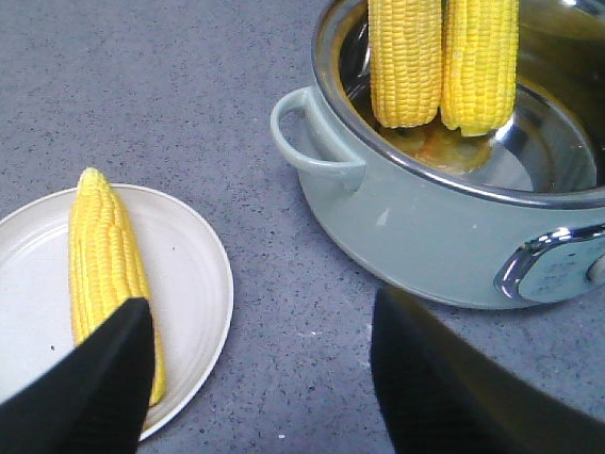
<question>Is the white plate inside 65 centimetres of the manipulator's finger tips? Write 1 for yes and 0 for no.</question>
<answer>1</answer>
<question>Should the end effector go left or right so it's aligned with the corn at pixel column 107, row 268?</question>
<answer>To reach the corn at pixel column 107, row 268, the hand has to go left.</answer>
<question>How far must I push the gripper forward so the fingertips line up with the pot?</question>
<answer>The forward offset of the pot from the gripper's fingertips along the tool axis is 15.2 centimetres.</answer>
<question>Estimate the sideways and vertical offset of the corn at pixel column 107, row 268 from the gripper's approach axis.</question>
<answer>In gripper coordinates, pointing the fingers straight at the corn at pixel column 107, row 268 calls for a shift of 9.7 centimetres to the left and 9.7 centimetres down.</answer>
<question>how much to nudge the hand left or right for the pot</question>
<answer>I need to move sideways to line up with the pot, and the move is 12.6 centimetres to the right.</answer>
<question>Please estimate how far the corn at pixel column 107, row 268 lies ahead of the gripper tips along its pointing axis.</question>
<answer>For the fingertips to be even with the corn at pixel column 107, row 268, the arm must advance 19.7 centimetres.</answer>
